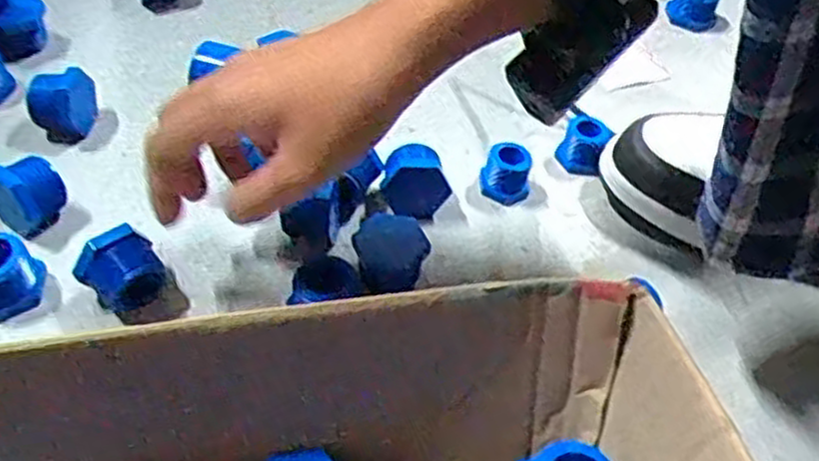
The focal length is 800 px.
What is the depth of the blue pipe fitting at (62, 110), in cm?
46.8
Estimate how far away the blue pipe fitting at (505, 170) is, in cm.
47.0
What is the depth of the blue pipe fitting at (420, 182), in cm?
45.3
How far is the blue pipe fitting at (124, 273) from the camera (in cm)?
38.6
